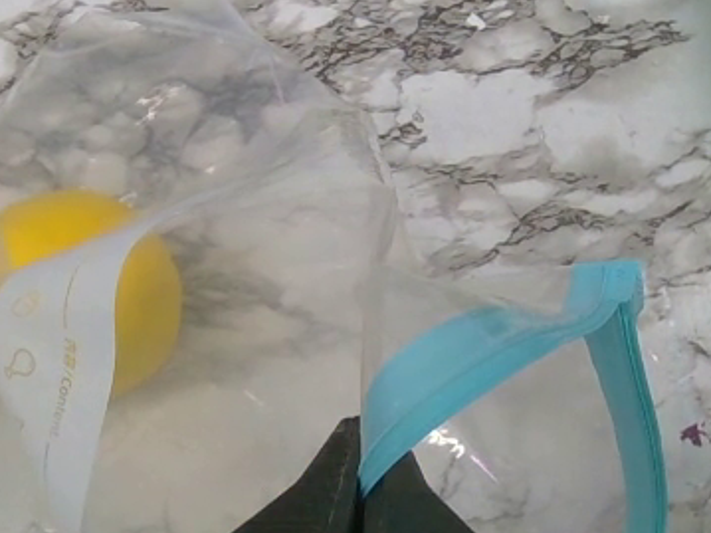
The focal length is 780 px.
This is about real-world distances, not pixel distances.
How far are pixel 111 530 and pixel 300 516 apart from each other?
9.59 inches

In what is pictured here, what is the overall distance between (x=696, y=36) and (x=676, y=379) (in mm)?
149

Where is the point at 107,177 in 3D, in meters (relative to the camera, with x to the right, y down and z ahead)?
(-0.104, -0.037, 0.338)

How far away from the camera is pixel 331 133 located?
0.335 metres

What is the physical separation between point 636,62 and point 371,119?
11.7cm

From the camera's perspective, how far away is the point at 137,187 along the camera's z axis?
336 mm

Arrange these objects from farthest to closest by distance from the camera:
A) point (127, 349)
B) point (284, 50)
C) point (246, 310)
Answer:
point (284, 50)
point (246, 310)
point (127, 349)

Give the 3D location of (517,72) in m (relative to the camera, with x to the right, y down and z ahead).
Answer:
(0.070, -0.083, 0.336)

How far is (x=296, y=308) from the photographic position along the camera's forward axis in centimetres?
32.1

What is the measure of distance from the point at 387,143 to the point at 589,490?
16.5 centimetres

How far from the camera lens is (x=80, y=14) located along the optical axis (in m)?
0.354

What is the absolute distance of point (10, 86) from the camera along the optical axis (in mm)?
350

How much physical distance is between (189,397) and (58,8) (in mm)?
180

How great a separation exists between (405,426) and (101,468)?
0.229 meters

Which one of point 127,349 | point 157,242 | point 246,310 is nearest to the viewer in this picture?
point 127,349

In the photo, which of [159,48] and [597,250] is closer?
[597,250]

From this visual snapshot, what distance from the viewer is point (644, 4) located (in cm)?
33.9

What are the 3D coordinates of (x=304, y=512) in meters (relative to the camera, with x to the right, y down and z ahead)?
(-0.006, 0.031, 0.095)

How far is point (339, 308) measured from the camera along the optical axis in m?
0.320

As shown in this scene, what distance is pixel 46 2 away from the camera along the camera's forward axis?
35.7 cm

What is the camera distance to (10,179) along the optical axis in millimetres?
341

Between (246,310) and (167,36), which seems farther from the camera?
(167,36)
